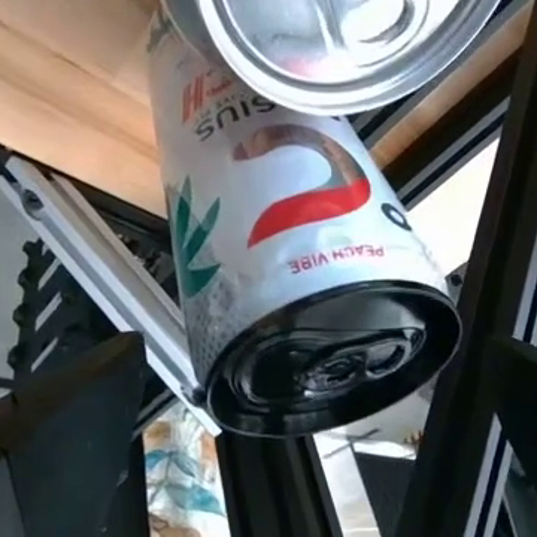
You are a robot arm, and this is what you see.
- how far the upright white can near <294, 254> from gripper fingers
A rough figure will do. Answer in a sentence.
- The straight-line distance between the gripper tips and the upright white can near <294, 254> is 0.03 metres.
